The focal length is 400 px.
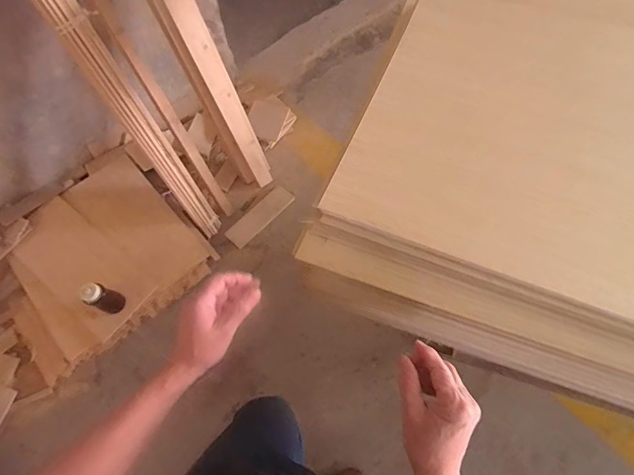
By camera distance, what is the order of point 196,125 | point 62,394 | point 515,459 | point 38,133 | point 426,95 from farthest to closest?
point 196,125, point 38,133, point 62,394, point 515,459, point 426,95

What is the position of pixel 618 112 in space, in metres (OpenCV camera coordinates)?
(0.447, -0.186, 0.598)

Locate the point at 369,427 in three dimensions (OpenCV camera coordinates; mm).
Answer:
(173, 625, 1323)

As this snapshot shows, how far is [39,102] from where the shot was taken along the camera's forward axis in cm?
155.9

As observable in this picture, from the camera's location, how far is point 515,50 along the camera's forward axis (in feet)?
2.06

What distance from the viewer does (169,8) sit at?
4.533ft

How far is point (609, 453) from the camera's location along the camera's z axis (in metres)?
1.14

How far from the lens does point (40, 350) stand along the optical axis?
1.53m

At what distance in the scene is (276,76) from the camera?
2.11 meters

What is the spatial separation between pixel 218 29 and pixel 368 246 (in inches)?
64.38

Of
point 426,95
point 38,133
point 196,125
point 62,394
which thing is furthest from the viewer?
point 196,125

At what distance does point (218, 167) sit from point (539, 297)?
160.0 centimetres

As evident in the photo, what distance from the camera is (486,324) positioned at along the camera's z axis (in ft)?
1.83

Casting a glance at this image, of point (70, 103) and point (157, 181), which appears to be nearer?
point (70, 103)

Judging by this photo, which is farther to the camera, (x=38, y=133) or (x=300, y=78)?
(x=300, y=78)

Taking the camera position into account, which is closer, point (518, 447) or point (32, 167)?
point (518, 447)

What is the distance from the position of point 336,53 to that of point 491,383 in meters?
1.77

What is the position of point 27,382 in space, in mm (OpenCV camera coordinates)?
(-1066, 535, 1482)

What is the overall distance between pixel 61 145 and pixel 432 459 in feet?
6.18

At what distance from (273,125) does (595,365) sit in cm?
161.4

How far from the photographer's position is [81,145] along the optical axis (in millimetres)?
1775

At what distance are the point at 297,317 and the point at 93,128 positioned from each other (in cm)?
121.7

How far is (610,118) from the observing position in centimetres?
59.8
